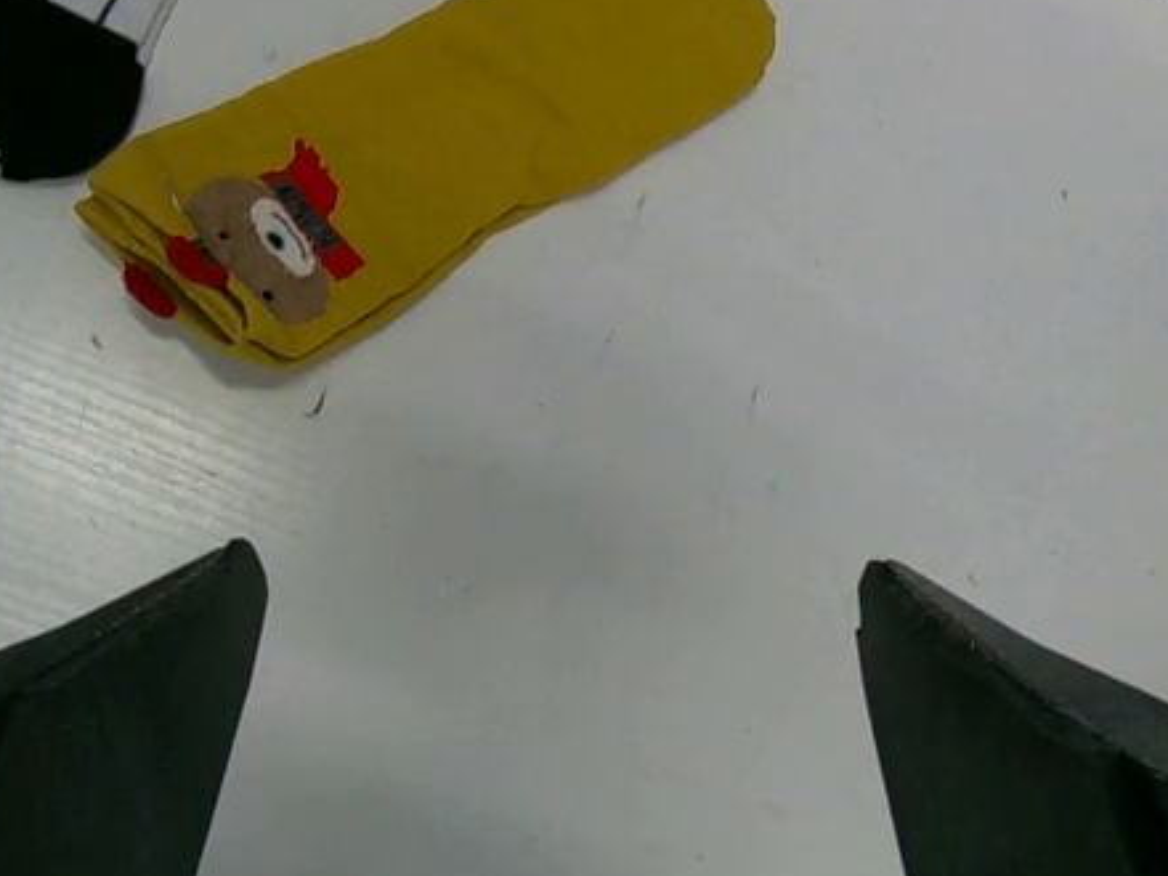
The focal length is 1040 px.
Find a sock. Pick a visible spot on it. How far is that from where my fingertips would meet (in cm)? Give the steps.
Where the fingertips would meet: pixel (557, 579), depth ≈ 14.9 cm
Sock: pixel (293, 216), depth ≈ 33.9 cm
Forward = object depth − fingertip depth = 33.9 − 14.9 = 19.0 cm
Right of the fingertips ≈ -9.4 cm
Down from the fingertips ≈ -9.6 cm
Straight-line distance = √(forward² + right² + down²) = √(19.0² + (-9.4)² + (-9.6)²) = 23.3 cm
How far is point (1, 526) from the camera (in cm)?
30.5
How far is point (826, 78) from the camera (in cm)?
44.7
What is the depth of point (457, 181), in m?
0.363
